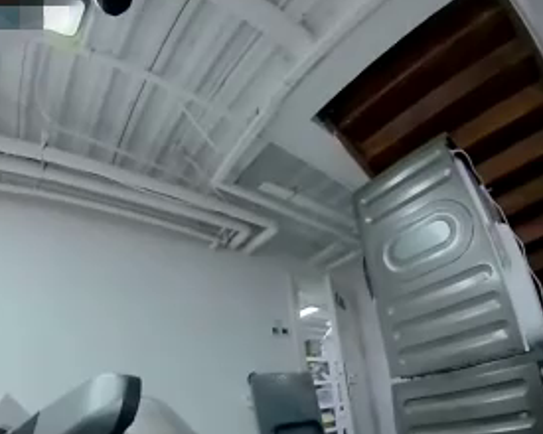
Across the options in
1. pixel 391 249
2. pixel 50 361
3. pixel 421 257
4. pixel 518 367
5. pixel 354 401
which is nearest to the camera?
pixel 518 367

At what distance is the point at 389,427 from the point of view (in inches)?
97.10

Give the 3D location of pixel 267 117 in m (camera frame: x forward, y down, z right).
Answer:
(1.756, -0.574, -0.027)

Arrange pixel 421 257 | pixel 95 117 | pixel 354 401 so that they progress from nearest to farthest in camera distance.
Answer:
pixel 421 257, pixel 95 117, pixel 354 401

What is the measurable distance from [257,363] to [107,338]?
1.169 metres

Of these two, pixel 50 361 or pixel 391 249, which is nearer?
pixel 391 249

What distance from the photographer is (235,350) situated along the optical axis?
218.5 cm

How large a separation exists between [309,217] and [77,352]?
200.9 cm

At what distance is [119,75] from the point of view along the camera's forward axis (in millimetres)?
1739

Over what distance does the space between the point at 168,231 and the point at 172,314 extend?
0.746 m

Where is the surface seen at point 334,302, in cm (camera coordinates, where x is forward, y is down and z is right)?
(274.9, 81.8, 61.2)

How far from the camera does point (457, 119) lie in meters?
1.680

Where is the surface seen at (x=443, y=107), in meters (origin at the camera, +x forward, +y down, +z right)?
(1.621, -0.694, 0.975)

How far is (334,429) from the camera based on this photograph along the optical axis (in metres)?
2.185

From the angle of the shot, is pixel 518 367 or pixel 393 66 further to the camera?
pixel 393 66

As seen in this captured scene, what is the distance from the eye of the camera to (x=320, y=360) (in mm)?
2555

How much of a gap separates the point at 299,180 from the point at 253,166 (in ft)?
1.386

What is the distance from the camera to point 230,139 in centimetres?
221.9

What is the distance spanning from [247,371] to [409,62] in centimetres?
239.1

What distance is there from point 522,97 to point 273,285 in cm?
244.4

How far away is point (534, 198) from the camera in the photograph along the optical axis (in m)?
1.585

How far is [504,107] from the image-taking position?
1.510 metres
